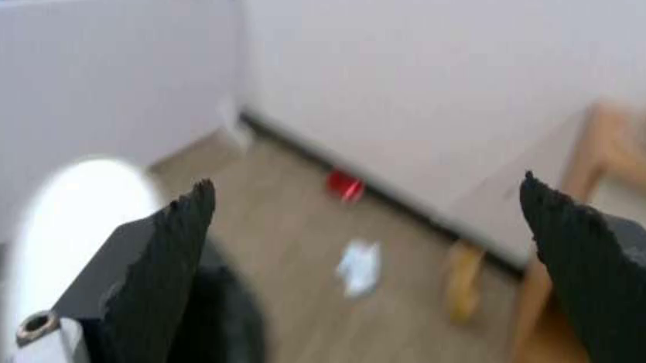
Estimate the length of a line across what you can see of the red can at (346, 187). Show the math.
True size ≈ 12.5 cm
Edges: (326, 178), (361, 195)
Size in the image = √((361 - 326)² + (195 - 178)²) = 39 px
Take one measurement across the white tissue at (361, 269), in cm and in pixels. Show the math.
True size ≈ 11.5 cm
Edges: (336, 267), (380, 271)
Size in the image = √((380 - 336)² + (271 - 267)²) = 44 px
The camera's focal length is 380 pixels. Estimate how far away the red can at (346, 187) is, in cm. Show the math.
Depth = focal length · true size / size in the image = 380 · 12.5 / 39 = 121.8 cm
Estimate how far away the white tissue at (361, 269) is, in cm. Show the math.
Depth = focal length · true size / size in the image = 380 · 11.5 / 44 = 99.3 cm
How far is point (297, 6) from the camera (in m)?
1.186
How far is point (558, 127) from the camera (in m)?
0.910
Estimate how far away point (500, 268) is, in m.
1.108
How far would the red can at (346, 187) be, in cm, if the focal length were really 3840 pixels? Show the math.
Depth = focal length · true size / size in the image = 3840 · 12.5 / 39 = 1230.8 cm
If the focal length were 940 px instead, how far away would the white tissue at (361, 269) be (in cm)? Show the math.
Depth = focal length · true size / size in the image = 940 · 11.5 / 44 = 245.7 cm
